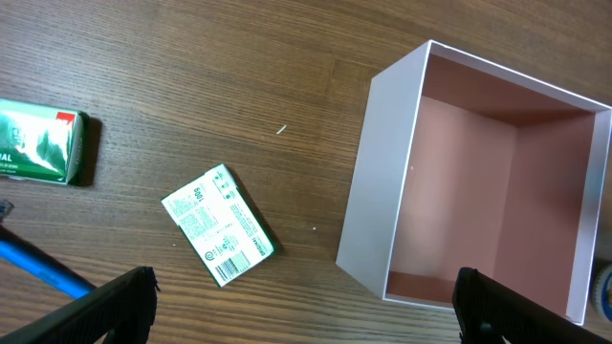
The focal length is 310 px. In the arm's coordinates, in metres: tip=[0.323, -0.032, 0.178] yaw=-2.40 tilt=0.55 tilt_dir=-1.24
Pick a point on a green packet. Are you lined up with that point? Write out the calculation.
Green packet: at (43, 130)
Where the gripper would land: (257, 221)
Error right in the picture ≈ -0.154 m
Error up in the picture ≈ 0.068 m
Picture right, in the arm's axes = (cos(yaw), sin(yaw)) = (cos(-2.40), sin(-2.40)) = (-0.737, -0.675)
Picture up, in the arm's axes = (-sin(yaw), cos(yaw)) = (0.675, -0.737)
Move = error right × picture right + error up × picture up = -0.154 × (-0.737, -0.675) + 0.068 × (0.675, -0.737) = (0.159, 0.054) m
Goal = tip + move = (0.323, -0.032) + (0.159, 0.054) = (0.482, 0.022) m
Distance to move = √(0.159² + 0.054²) = 0.168 m
Lined up (within 0.02 m)? 0.168 ≥ 0.02, so no
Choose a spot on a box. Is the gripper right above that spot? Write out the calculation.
Box: at (476, 187)
Where the gripper would land: (257, 221)
Error right in the picture ≈ 0.242 m
Error up in the picture ≈ 0.028 m
Picture right, in the arm's axes = (cos(yaw), sin(yaw)) = (cos(-2.40), sin(-2.40)) = (-0.737, -0.675)
Picture up, in the arm's axes = (-sin(yaw), cos(yaw)) = (0.675, -0.737)
Move = error right × picture right + error up × picture up = 0.242 × (-0.737, -0.675) + 0.028 × (0.675, -0.737) = (-0.159, -0.184) m
Goal = tip + move = (0.323, -0.032) + (-0.159, -0.184) = (0.164, -0.216) m
Distance to move = √((-0.159)² + (-0.184)²) = 0.243 m
Lined up (within 0.02 m)? 0.243 ≥ 0.02, so no
